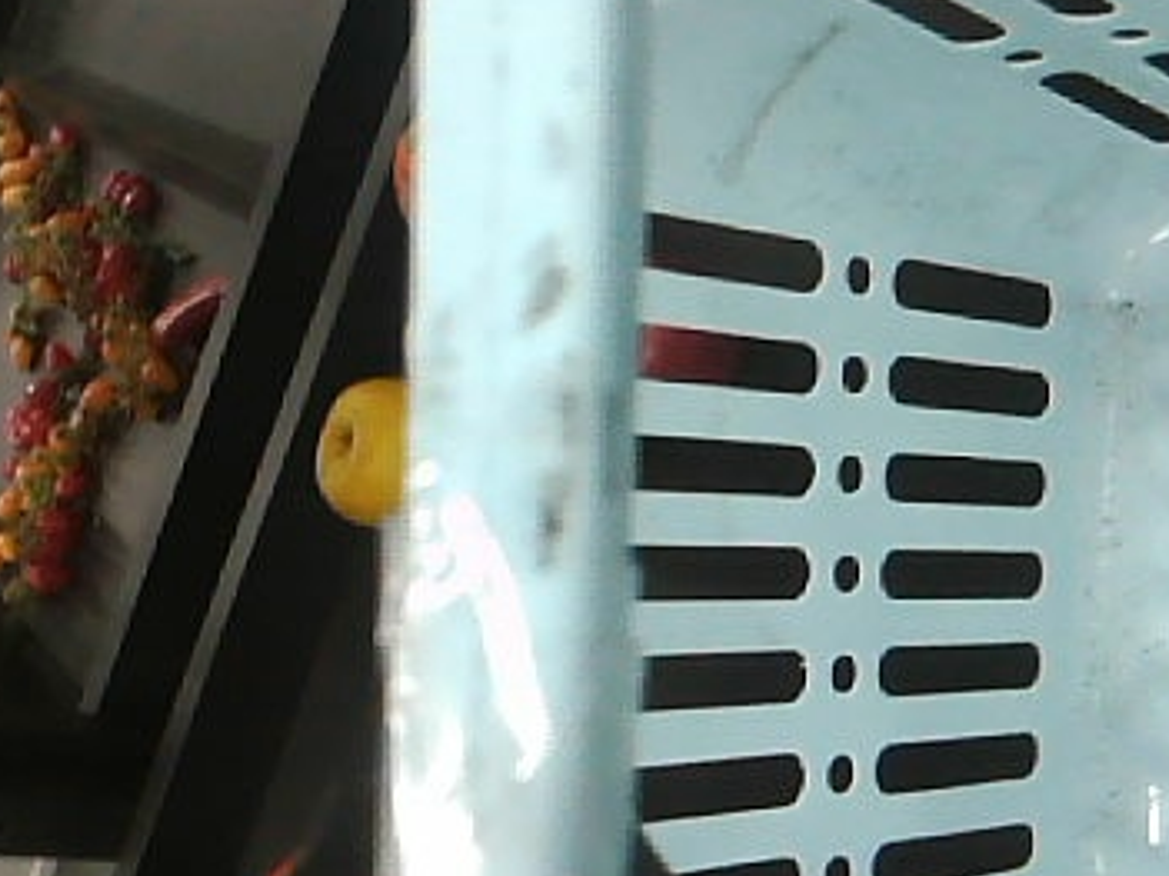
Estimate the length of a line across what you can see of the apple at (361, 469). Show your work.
True size ≈ 7.8 cm
Endpoints: (361, 381), (361, 524)
Size in the image = 524 − 381 = 143 px
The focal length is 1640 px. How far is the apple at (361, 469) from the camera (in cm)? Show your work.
Depth = focal length × true size / size in the image = 1640 × 7.8 / 143 = 89.5 cm
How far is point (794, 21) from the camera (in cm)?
23.5
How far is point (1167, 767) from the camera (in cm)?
29.9
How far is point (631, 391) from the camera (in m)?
0.085
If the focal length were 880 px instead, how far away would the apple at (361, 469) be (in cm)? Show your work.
Depth = focal length × true size / size in the image = 880 × 7.8 / 143 = 48.0 cm
